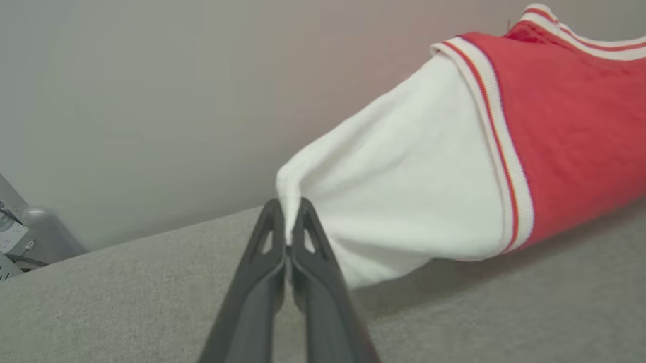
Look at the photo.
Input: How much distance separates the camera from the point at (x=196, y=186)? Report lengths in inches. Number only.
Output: 18.3
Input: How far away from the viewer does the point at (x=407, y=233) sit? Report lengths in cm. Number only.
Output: 14.1
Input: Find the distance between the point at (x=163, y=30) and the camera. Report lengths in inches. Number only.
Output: 12.9
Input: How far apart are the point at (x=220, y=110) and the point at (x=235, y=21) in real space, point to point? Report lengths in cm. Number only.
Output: 10.3
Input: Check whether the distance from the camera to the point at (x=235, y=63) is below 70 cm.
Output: yes
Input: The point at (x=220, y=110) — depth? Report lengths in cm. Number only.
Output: 40.3
